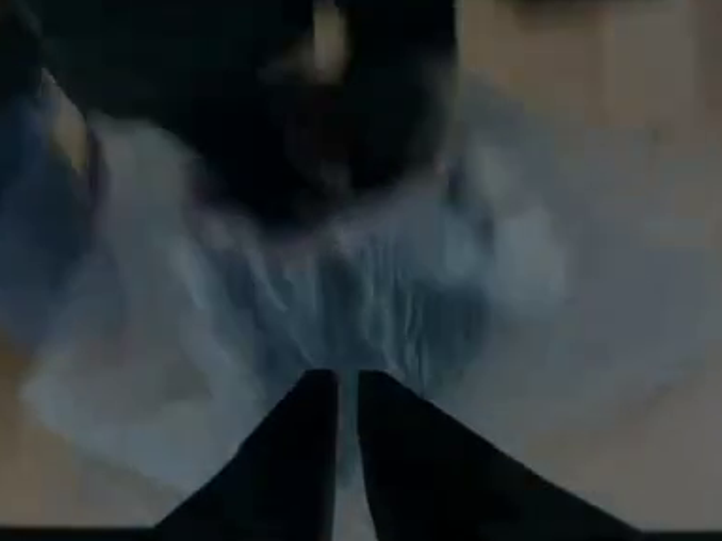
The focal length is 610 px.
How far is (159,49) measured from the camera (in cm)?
11.8

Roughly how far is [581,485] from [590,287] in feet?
0.278

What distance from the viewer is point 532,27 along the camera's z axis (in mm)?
360

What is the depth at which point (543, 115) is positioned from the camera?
32.7cm

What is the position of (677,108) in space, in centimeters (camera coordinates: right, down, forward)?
(15.2, -7.9, 31.9)

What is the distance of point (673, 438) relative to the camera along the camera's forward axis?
0.786ft

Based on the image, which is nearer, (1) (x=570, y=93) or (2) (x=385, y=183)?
(2) (x=385, y=183)

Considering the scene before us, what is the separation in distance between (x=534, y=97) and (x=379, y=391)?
0.901 ft

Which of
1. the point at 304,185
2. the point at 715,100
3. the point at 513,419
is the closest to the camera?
the point at 304,185

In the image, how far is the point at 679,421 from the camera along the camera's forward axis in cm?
24.3

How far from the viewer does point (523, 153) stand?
31.5cm

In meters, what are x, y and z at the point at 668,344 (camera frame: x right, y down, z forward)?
(0.122, 0.030, 0.259)

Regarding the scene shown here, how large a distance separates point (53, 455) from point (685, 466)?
258 millimetres

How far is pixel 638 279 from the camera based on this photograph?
0.274 m

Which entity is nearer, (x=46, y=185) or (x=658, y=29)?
(x=46, y=185)

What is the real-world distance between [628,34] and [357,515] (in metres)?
0.286

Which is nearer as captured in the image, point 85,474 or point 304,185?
point 304,185

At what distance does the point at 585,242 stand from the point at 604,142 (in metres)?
0.059

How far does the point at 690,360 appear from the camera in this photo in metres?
0.254

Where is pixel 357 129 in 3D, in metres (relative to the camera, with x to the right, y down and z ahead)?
(-0.002, -0.040, 0.176)

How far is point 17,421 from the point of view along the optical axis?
269 millimetres

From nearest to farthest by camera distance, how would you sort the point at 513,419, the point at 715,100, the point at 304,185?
the point at 304,185, the point at 513,419, the point at 715,100

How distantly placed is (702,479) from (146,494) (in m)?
0.214
